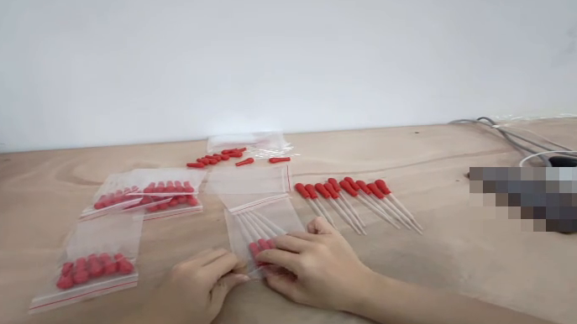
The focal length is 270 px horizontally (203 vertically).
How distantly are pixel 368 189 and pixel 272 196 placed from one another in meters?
0.15

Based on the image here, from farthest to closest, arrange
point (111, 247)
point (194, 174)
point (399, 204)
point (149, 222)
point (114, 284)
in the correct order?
1. point (194, 174)
2. point (399, 204)
3. point (149, 222)
4. point (111, 247)
5. point (114, 284)

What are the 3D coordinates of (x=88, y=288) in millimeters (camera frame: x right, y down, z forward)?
(-209, 177, 267)

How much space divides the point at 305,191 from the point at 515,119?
0.73 m

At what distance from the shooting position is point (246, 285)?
286 millimetres

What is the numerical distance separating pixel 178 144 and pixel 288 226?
371mm

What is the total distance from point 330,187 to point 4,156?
2.366 ft

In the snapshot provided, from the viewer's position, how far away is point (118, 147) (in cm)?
57.1

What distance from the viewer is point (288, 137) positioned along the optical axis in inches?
24.69

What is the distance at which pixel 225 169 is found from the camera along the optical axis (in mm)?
497

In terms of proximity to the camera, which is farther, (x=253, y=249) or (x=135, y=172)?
(x=135, y=172)

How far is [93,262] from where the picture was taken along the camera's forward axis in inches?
11.51

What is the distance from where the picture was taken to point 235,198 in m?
0.41

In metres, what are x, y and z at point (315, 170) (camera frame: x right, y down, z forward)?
(0.049, 0.021, 0.505)

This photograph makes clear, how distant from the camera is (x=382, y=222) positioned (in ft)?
1.26

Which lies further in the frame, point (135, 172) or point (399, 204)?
point (135, 172)

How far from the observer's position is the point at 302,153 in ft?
1.85

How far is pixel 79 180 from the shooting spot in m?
0.46

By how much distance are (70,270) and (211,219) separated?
0.558ft

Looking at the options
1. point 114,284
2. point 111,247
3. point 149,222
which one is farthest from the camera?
point 149,222

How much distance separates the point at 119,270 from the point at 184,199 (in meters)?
0.15

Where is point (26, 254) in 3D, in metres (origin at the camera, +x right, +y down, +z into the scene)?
(-0.331, 0.157, 0.310)
